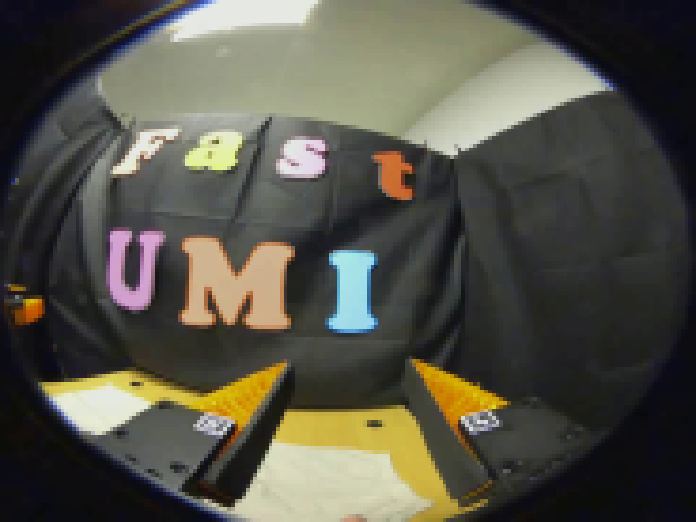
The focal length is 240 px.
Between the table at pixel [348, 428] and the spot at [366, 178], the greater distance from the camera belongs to the spot at [366, 178].
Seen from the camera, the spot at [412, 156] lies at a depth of 915 mm.
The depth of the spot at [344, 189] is 766 mm.
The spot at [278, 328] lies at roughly 628 mm from the camera.
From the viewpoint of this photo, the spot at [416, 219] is 843 mm away.
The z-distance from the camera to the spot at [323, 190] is 743 mm.
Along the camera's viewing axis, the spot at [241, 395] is 95 mm out.
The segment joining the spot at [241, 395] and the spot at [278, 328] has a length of 569 mm.
